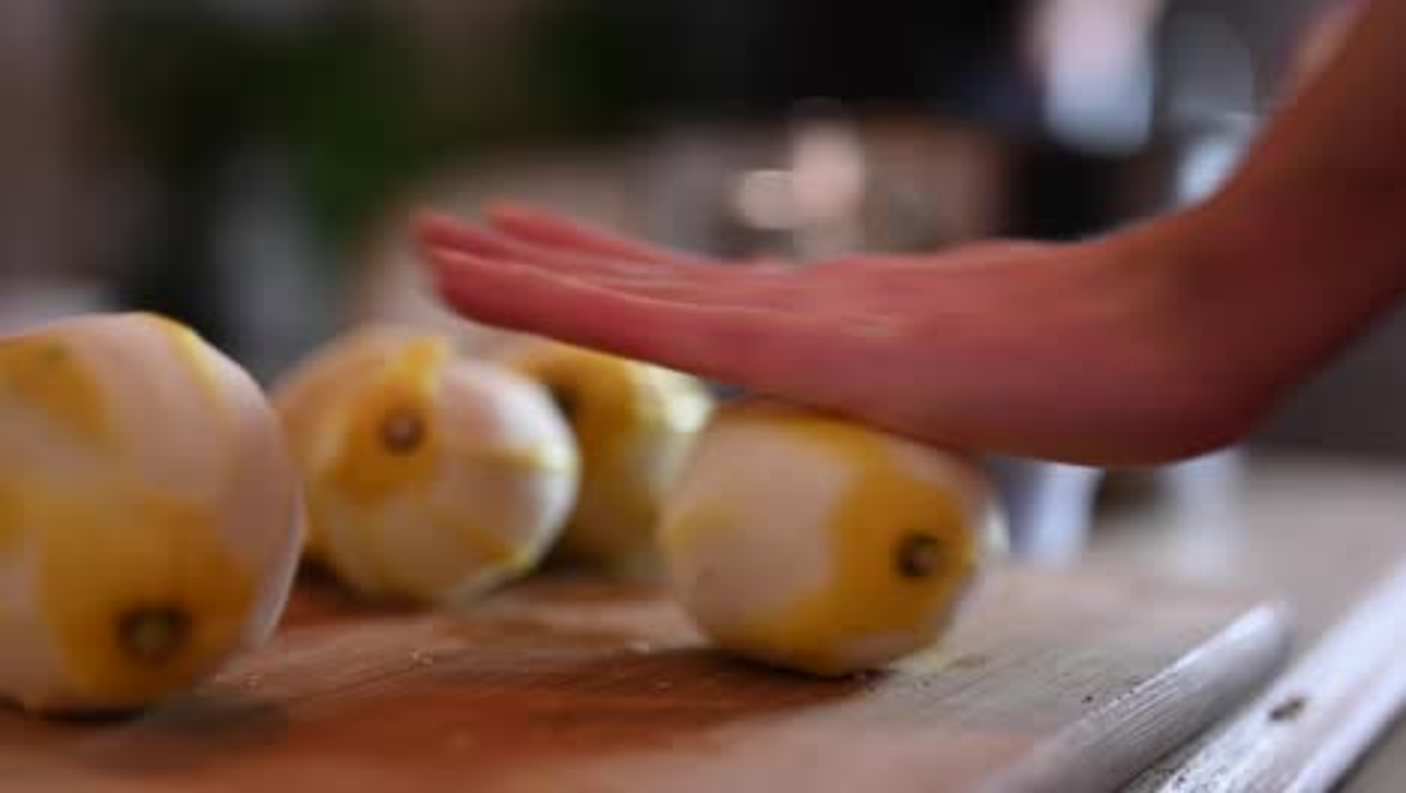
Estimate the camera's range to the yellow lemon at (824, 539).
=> 56.9 cm
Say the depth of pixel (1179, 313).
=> 57.5 cm
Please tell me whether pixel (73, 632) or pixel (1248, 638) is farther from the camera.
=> pixel (1248, 638)
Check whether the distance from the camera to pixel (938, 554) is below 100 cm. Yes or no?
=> yes
